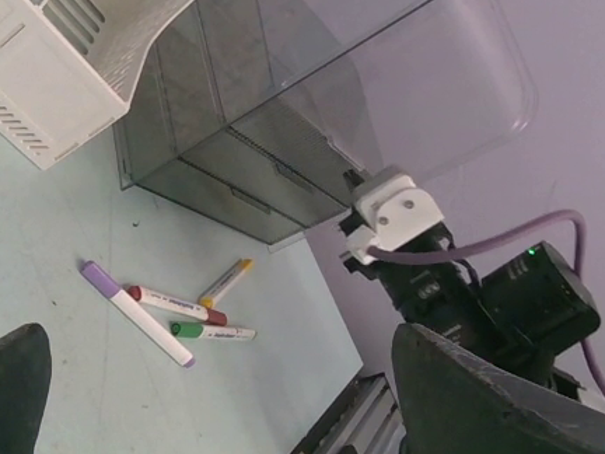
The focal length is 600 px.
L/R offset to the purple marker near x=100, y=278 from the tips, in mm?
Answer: Left: 89 mm.
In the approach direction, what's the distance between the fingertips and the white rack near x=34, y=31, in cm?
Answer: 27.1 cm.
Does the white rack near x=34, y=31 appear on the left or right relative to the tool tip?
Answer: Left.
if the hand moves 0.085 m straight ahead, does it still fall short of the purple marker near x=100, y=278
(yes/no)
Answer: Yes.
